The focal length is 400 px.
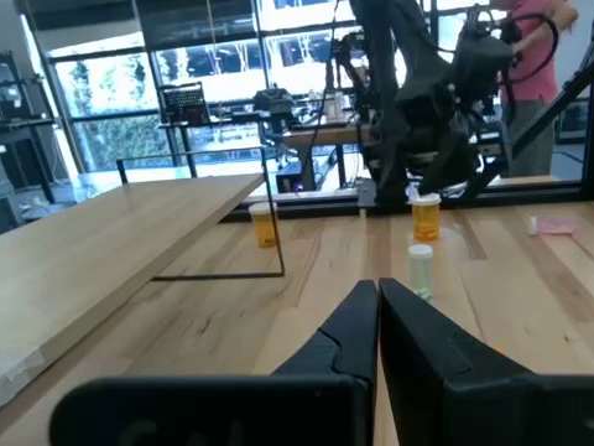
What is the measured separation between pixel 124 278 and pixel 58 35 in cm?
488.7

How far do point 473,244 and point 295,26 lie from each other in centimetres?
364.1

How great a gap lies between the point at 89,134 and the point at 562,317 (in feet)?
15.575

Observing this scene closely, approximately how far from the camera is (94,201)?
1.565 feet

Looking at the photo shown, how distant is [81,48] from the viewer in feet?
13.778

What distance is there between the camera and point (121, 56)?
410.2 centimetres

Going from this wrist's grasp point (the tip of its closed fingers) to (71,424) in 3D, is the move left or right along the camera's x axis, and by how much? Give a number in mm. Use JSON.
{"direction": "left", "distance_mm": 42}

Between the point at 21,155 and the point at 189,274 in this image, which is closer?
the point at 189,274

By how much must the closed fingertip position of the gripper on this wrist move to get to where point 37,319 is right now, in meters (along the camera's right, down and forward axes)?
(-0.156, 0.030, 0.115)

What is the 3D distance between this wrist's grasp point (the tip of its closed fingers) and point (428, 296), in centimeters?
37.5

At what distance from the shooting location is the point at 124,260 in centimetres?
28.9

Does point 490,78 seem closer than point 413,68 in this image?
Yes

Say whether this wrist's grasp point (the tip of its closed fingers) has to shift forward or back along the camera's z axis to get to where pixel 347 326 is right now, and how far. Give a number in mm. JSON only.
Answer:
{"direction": "back", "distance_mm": 33}

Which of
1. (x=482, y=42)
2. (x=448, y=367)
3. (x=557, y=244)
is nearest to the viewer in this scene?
(x=448, y=367)

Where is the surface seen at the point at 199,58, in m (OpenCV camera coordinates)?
(-0.915, -1.565, 3.945)

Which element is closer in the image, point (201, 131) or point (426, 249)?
point (426, 249)

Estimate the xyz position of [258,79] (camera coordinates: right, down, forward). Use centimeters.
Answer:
(-36.2, -136.5, 389.9)

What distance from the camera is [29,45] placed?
408.0cm

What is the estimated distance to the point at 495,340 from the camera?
0.367 meters

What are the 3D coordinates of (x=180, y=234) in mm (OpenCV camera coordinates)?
(-91, 10, 329)

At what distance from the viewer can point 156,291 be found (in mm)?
577

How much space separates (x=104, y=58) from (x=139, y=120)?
658 millimetres

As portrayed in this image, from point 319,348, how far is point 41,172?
14.971 feet

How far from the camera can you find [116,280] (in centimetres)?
25.9

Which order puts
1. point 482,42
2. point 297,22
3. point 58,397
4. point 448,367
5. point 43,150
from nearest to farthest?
point 448,367, point 58,397, point 482,42, point 297,22, point 43,150

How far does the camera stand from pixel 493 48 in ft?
1.483

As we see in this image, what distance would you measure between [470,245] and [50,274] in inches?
19.86
